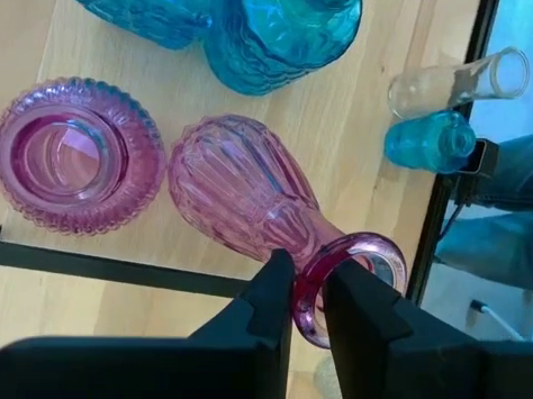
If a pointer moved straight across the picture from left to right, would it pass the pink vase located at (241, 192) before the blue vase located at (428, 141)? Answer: yes
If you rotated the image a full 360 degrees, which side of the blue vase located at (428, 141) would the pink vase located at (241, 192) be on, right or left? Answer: left
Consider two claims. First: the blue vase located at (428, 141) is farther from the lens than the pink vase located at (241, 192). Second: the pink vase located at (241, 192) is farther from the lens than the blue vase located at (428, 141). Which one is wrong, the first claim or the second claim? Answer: the second claim
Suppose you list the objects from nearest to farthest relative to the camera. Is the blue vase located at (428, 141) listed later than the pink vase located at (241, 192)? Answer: yes
